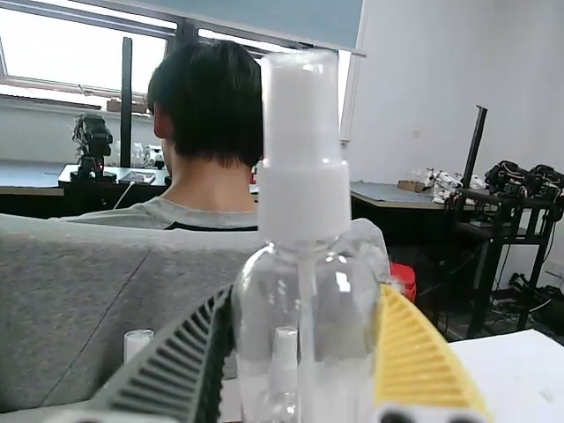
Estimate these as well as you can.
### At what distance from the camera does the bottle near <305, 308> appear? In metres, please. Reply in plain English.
The bottle near <305, 308> lies at roughly 0.103 m from the camera.

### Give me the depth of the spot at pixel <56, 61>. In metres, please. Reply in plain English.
The distance from the camera to the spot at pixel <56, 61> is 2.233 m.

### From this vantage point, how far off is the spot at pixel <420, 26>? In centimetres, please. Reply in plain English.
From where the picture was taken, the spot at pixel <420, 26> is about 279.6 cm away.

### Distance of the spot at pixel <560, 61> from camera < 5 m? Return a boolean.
True

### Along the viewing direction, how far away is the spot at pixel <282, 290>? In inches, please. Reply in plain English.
The spot at pixel <282, 290> sits 4.1 in from the camera.

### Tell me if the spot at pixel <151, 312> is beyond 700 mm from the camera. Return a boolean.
False

